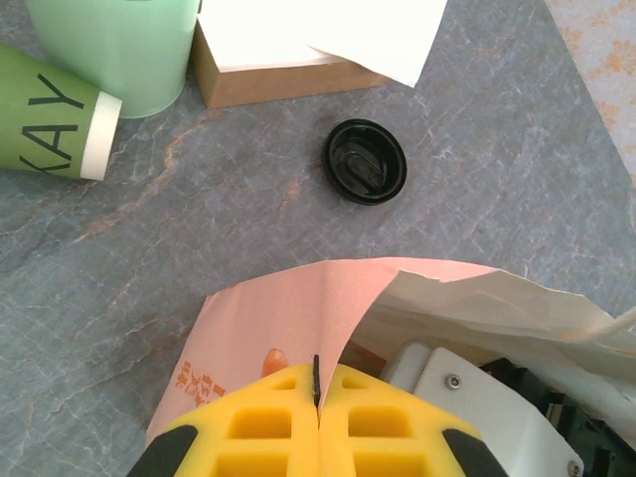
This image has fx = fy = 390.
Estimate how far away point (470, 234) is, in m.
0.454
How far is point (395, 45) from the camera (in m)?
0.374
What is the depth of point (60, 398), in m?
0.267
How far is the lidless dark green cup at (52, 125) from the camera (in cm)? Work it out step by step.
Physical span: about 6.5 cm
Edge pixels: (45, 172), (61, 71)
Span in the image = sqrt((61 - 45)^2 + (172 - 71)^2) = 102 px
Depth = focal length * physical span / span in the image = 390 * 6.5 / 102 = 24.9 cm
